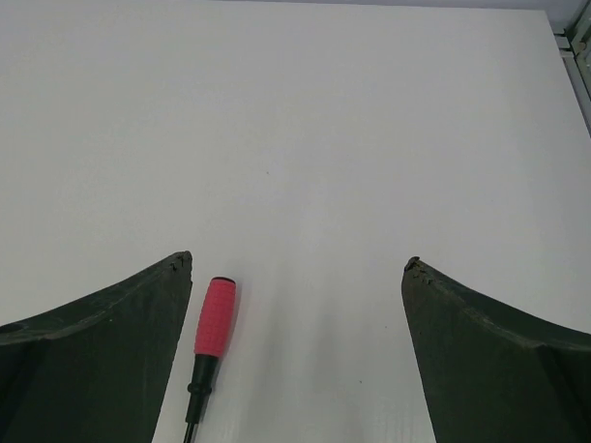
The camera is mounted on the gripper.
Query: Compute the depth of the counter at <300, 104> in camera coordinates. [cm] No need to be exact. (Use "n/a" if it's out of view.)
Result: 39 centimetres.
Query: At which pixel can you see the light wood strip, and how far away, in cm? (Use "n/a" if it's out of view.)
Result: n/a
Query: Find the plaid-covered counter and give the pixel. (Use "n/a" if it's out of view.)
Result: n/a
